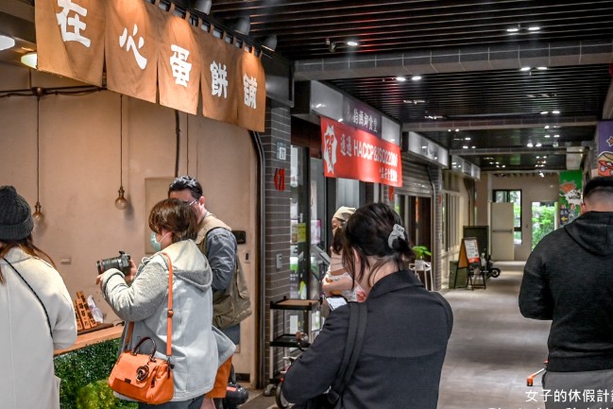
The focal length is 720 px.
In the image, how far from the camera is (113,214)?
265 inches

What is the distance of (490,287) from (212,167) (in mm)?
12043

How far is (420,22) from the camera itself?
5664 millimetres

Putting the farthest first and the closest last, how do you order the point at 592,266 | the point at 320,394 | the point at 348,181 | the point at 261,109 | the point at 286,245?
the point at 348,181, the point at 286,245, the point at 261,109, the point at 592,266, the point at 320,394

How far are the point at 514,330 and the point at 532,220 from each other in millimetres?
17815

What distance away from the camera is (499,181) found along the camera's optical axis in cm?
2745

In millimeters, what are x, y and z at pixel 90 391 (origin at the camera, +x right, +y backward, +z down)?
(-1273, -4160, 1100)

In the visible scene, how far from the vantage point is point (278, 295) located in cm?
676

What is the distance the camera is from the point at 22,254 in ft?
8.83

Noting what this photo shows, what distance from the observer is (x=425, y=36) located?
6.09m

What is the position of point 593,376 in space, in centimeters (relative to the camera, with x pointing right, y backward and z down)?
(117, -299, 70)

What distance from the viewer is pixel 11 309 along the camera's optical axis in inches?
101

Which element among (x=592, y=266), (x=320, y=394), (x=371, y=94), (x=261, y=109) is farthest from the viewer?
(x=371, y=94)

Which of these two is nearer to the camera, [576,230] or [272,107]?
[576,230]

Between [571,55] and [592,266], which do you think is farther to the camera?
[571,55]

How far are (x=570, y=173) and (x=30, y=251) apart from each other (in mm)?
19568

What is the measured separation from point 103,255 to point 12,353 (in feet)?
14.2

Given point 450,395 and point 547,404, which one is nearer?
point 547,404

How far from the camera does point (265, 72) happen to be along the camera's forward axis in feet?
20.5

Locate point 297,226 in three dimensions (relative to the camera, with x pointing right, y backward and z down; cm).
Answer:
(-11, -810, 24)

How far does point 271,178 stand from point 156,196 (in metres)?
1.07

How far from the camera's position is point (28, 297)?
8.65ft

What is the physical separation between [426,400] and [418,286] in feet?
1.07
